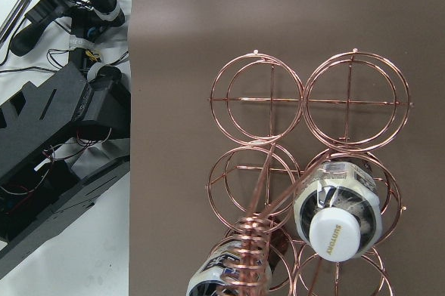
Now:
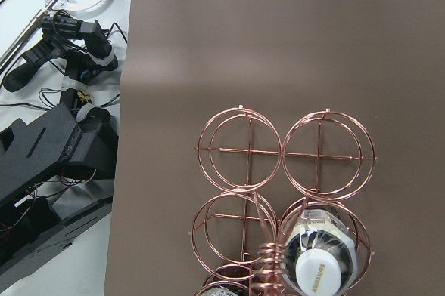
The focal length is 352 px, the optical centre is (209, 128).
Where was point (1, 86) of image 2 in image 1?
[9, 51]
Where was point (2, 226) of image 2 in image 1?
[24, 189]
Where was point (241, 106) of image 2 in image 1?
[256, 52]
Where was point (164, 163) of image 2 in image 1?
[180, 118]
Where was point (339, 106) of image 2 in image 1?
[368, 46]
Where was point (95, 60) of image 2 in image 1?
[101, 16]
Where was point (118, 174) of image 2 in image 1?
[133, 132]
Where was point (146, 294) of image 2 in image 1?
[170, 248]
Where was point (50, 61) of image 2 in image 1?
[55, 21]
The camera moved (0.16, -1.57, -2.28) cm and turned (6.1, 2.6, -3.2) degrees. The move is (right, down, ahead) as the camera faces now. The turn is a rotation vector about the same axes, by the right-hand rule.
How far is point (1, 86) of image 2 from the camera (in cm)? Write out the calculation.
Match in image 1: (9, 51)
Lens distortion: small
Without the rotation = (9, 51) rotated by (-6.1, -2.6, 3.2) degrees = (-5, 76)
Shift in y = 76 - 86 = -10 px
Pixels from centre = 76 - 128 = -52 px
Depth = (focal length · move down - pixels from centre · move ahead) / shift = (352 · (-1.57) - (-52) · (-2.28)) / (-10) = (-552.64 - 118.56) / (-10) = -671.2 / (-10) = 67.1 cm
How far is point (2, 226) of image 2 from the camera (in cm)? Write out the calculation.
Match in image 1: (24, 189)
Lens distortion: small
Without the rotation = (24, 189) rotated by (-6.1, -2.6, 3.2) degrees = (-6, 219)
Shift in x = -6 - 2 = -8 px, too small to triangulate
Estimated depth ≈ 53.8 cm
